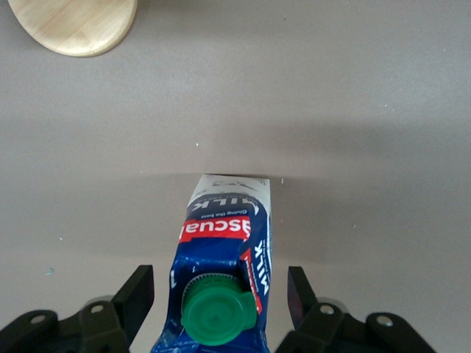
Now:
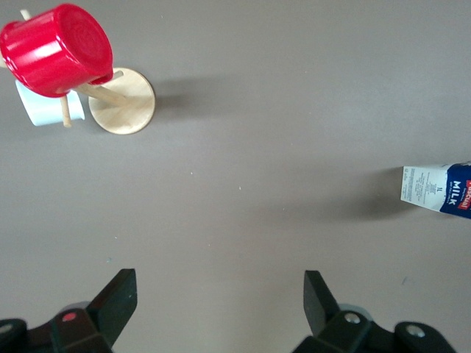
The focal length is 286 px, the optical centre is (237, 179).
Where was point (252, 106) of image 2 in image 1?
[327, 24]
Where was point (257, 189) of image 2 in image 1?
[312, 185]
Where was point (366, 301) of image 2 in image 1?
out of view
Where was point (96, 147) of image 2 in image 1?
[23, 76]
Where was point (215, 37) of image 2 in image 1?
out of view
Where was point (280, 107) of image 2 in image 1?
[383, 33]
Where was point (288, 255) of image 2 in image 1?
[345, 297]
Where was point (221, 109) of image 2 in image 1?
[266, 25]
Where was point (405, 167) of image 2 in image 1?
out of view
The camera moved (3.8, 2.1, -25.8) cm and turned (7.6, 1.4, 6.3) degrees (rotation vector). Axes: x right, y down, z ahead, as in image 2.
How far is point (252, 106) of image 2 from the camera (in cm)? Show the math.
In image 1: (327, 24)
Lens distortion: small
Corrected for the turn = (327, 24) rotated by (-7.6, -1.4, -6.3) degrees = (300, 63)
Disparity in x = 300 - 252 = 48 px
Pixels from centre = 300 - 237 = 63 px
Depth = (focal length * move right - pixels from centre * move ahead) / disparity = (286 * 3.8 - 63 * (-25.8)) / 48 = (1086.8 - (-1625.4)) / 48 = 2712.2 / 48 = 56.5 cm
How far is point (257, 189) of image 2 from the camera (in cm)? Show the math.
In image 1: (312, 185)
Lens distortion: small
Corrected for the turn = (312, 185) rotated by (-7.6, -1.4, -6.3) degrees = (308, 215)
Disparity in x = 308 - 257 = 51 px
Pixels from centre = 308 - 237 = 71 px
Depth = (focal length * move right - pixels from centre * move ahead) / disparity = (286 * 3.8 - 71 * (-25.8)) / 51 = (1086.8 - (-1831.8)) / 51 = 2918.6 / 51 = 57.2 cm
